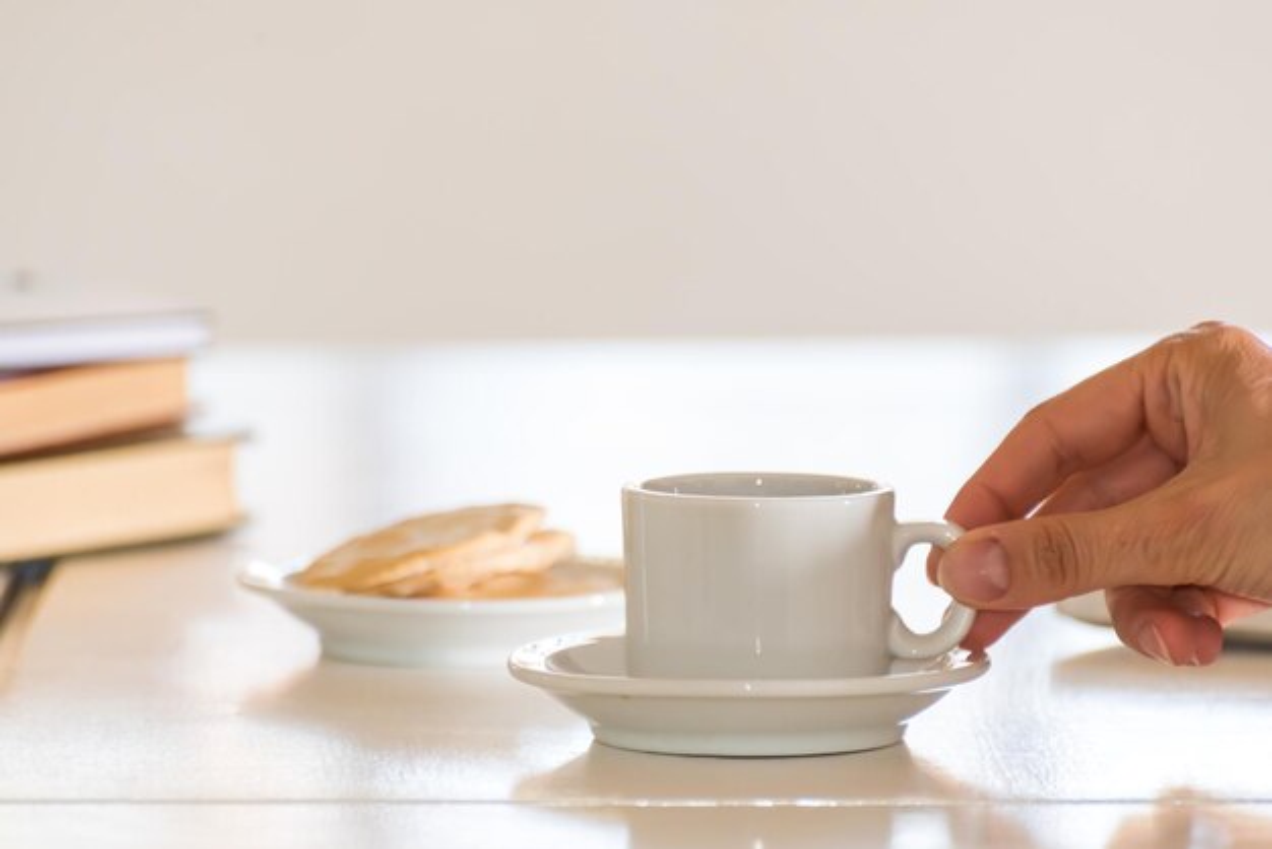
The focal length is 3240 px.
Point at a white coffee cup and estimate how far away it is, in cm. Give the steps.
Pixel: (773, 577)
Opposite edges: (626, 565), (972, 614)
Size in pixels = sqrt((972 - 626)^2 + (614 - 565)^2) = 349 px
Real size: about 9.1 cm
Distance = focal length * real size / size in pixels = 3240 * 9.1 / 349 = 84.5 cm
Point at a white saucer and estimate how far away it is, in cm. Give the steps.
Pixel: (736, 701)
Opposite edges: (509, 669), (984, 673)
Size in pixels = sqrt((984 - 509)^2 + (673 - 669)^2) = 475 px
Real size: about 12.3 cm
Distance = focal length * real size / size in pixels = 3240 * 12.3 / 475 = 83.9 cm
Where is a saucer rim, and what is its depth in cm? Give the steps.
Pixel: (602, 683)
Opposite edges: (509, 671), (980, 675)
Size in pixels = sqrt((980 - 509)^2 + (675 - 671)^2) = 471 px
Real size: about 12.1 cm
Distance = focal length * real size / size in pixels = 3240 * 12.1 / 471 = 83.2 cm
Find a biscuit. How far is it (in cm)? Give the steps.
Pixel: (423, 547)
Opposite edges: (297, 579), (543, 514)
Size in pixels = sqrt((543 - 297)^2 + (579 - 514)^2) = 254 px
Real size: about 7.9 cm
Distance = focal length * real size / size in pixels = 3240 * 7.9 / 254 = 100.8 cm
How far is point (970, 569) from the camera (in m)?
0.853
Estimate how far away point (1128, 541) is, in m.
0.847
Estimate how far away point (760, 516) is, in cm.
83.9
